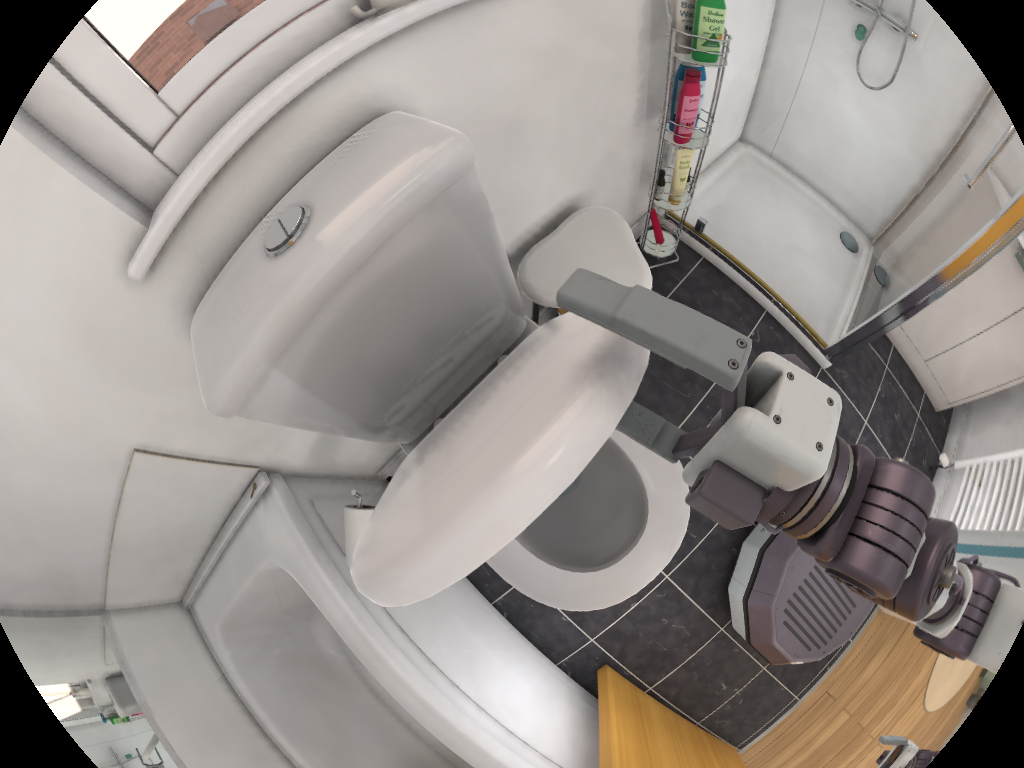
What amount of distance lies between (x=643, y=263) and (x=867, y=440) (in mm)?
1136

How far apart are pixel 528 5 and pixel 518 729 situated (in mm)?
1266

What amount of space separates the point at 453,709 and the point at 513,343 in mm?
706

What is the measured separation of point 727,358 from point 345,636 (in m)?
0.703

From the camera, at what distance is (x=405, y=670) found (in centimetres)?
43.3

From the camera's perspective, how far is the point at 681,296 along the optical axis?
3.367 ft

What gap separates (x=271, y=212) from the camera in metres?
0.274

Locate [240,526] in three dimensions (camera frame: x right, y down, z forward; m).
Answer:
(-0.620, 0.325, 0.555)

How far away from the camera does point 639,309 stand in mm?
139

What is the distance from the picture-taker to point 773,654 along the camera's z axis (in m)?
0.503

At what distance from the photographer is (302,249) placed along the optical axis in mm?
236

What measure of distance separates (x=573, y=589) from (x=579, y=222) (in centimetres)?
71.1

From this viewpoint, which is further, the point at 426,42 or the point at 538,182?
the point at 538,182

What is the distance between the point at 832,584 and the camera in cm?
49.2

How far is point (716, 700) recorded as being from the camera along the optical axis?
0.643 meters

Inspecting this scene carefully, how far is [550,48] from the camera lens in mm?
338

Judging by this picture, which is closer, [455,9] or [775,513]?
[775,513]

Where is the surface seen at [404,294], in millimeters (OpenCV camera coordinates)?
(-109, -91, 325)

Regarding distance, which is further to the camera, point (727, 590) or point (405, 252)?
point (727, 590)

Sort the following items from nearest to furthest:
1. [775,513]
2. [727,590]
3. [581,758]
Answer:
[775,513] → [581,758] → [727,590]

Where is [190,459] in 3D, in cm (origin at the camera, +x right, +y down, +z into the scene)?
(-55.1, 12.9, 38.8)

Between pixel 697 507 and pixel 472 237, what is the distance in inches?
12.51

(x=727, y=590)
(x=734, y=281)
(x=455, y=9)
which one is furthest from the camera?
(x=734, y=281)
